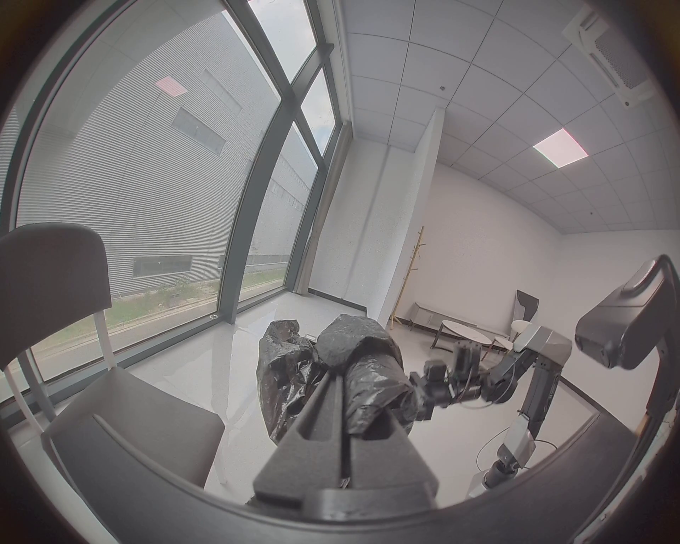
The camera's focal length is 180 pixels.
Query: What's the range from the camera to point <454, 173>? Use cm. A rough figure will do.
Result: 266
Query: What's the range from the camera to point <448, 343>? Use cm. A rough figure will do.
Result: 256
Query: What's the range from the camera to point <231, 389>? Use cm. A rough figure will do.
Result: 84
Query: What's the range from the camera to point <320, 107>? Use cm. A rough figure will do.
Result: 185
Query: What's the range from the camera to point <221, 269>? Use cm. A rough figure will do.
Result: 142
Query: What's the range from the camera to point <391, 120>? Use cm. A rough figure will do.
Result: 209
